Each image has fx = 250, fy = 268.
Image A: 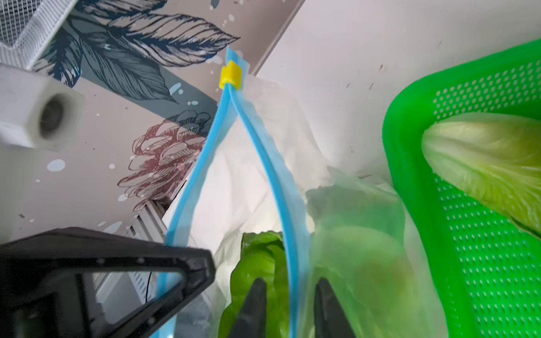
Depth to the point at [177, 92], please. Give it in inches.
Its depth is about 20.9 in.
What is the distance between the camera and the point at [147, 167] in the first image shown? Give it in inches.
Approximately 23.0 in.
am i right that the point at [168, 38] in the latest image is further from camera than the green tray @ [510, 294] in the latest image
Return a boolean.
True
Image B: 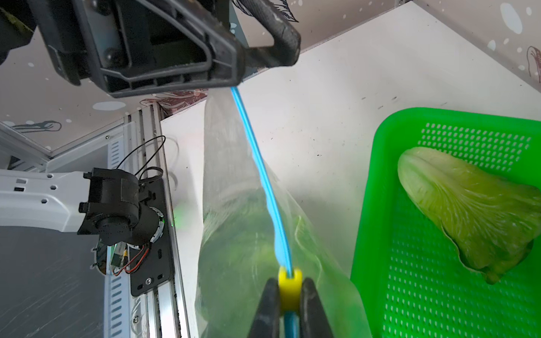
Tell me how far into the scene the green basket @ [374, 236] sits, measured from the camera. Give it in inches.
It's roughly 12.9 in from the lens.
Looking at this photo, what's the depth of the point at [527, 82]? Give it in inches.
The depth is 17.9 in.
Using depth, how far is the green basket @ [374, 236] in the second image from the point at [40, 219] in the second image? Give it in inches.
About 16.4 in, straight-line.
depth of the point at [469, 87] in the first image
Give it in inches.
Roughly 10.6 in.
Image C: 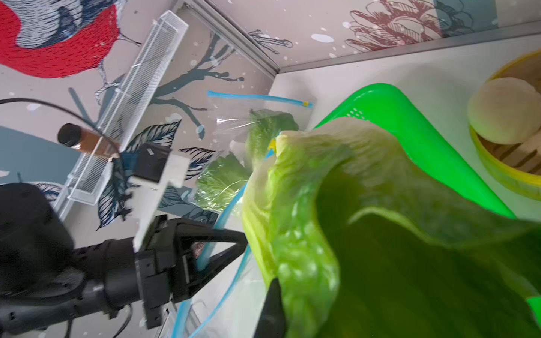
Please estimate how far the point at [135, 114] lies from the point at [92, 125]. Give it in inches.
Around 4.7 in.
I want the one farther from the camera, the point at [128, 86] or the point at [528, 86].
The more distant is the point at [128, 86].
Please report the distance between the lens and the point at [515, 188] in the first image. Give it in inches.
Close to 8.8 in.
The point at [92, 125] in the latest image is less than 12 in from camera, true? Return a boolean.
False
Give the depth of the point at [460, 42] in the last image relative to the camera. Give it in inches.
That's 17.0 in.
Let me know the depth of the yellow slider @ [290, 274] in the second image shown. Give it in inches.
The yellow slider @ [290, 274] in the second image shown sits about 3.7 in away.
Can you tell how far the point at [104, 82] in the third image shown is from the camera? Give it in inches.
25.2 in or so.
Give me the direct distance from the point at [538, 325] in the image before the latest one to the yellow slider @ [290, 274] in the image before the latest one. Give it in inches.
The distance is about 16.0 in.
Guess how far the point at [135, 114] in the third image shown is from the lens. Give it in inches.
Estimated at 24.5 in.
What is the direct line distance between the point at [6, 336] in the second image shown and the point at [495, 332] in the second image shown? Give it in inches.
About 29.3 in, straight-line.
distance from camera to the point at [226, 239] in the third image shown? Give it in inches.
About 11.2 in from the camera.
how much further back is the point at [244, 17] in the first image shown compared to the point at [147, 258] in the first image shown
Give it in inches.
The point at [244, 17] in the first image shown is 15.9 in farther back.
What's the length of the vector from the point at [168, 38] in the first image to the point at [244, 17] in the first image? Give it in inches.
Just about 6.7 in.
